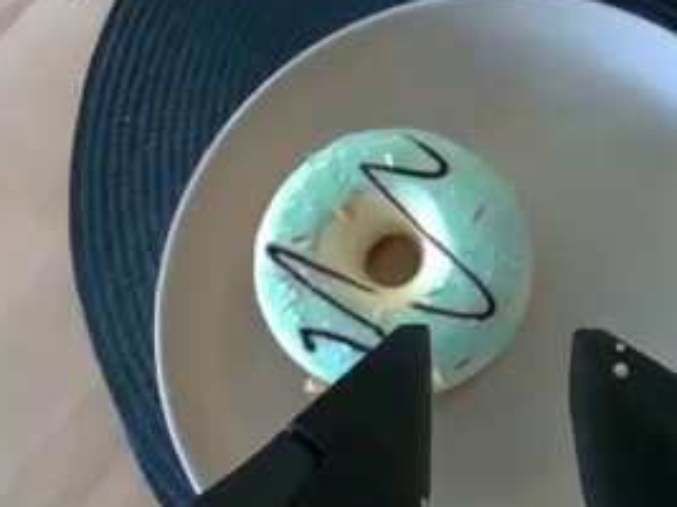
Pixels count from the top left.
The direct distance between the surface at 630,244 and the surface at 318,467 works out to 8.2 in.
The direct distance between the surface at 138,237 and the surface at 237,366 works out to 2.6 in.
The direct distance between the surface at 51,333 and the surface at 455,3 works out to 6.9 in.
From the camera, the surface at 138,237 is more distant than the surface at 630,244 by 1.8 in.
The z-distance from the camera to the surface at 318,467 is 2.7 in.
In camera coordinates, the surface at 51,333 has a depth of 11.6 in.
